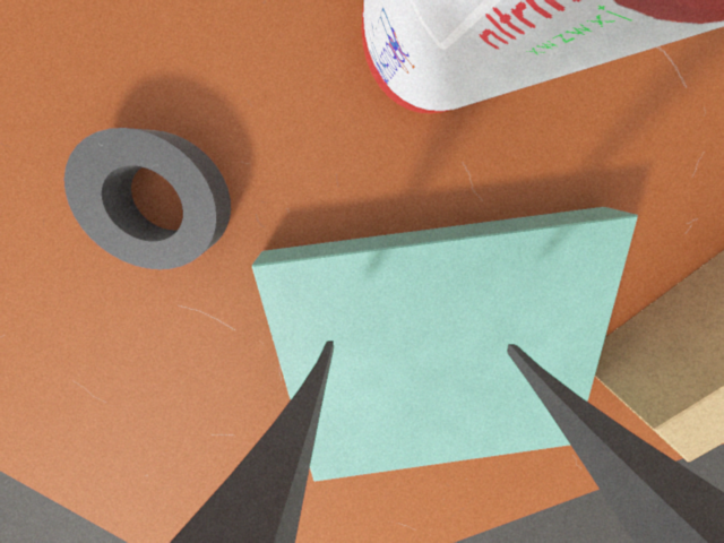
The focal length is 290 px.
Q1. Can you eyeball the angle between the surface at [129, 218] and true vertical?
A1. 0°

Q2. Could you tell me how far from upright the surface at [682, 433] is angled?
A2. 90°

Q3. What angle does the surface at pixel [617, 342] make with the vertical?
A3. 0°

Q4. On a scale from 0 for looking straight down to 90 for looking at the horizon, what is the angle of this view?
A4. 24°

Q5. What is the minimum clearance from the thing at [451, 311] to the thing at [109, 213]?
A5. 0.8 inches

